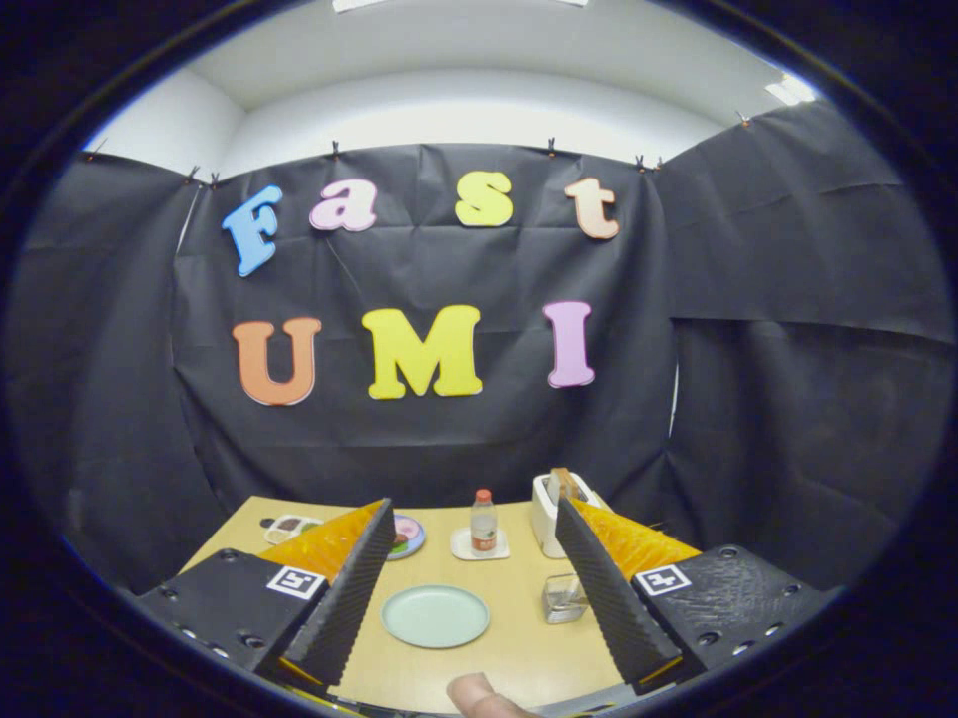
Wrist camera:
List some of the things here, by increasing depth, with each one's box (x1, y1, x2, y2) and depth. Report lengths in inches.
bottle with red cap: [470, 489, 498, 553]; 23.5 in
white plastic object: [531, 472, 608, 559]; 25.0 in
white plastic object: [451, 528, 511, 560]; 26.3 in
colorful round plate: [387, 515, 426, 560]; 29.1 in
blue foam letter: [222, 184, 283, 277]; 31.4 in
pink foam letter: [309, 179, 377, 231]; 34.1 in
yellow foam letter: [455, 171, 514, 226]; 37.1 in
yellow foam letter: [362, 305, 483, 400]; 37.8 in
pink foam letter: [543, 301, 595, 388]; 39.3 in

